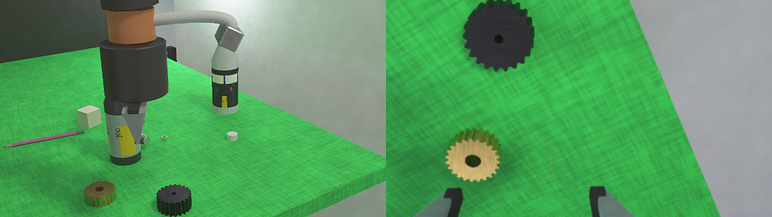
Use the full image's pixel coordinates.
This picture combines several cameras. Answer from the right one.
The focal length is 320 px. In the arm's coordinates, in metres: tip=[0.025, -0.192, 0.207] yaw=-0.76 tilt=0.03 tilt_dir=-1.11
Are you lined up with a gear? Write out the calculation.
Gear: pixel (504, 26)
Spot straight below the gripper: (530, 74)
Offset right in the image ≈ -0.015 m
Offset up in the image ≈ 0.045 m
Image right, in the arm's axes = (cos(yaw), sin(yaw)) = (cos(-0.76), sin(-0.76)) = (0.725, -0.689)
Image up, in the arm's axes = (-sin(yaw), cos(yaw)) = (0.689, 0.725)
Move = offset right * image right + offset up * image up = -0.015 * (0.725, -0.689) + 0.045 * (0.689, 0.725) = (0.020, 0.043) m
Goal = tip + move = (0.025, -0.192) + (0.020, 0.043) = (0.045, -0.149) m
Distance to move = sqrt(0.020^2 + 0.043^2) = 0.047 m
Lined up (within 0.02 m)? 0.047 >= 0.02, so no
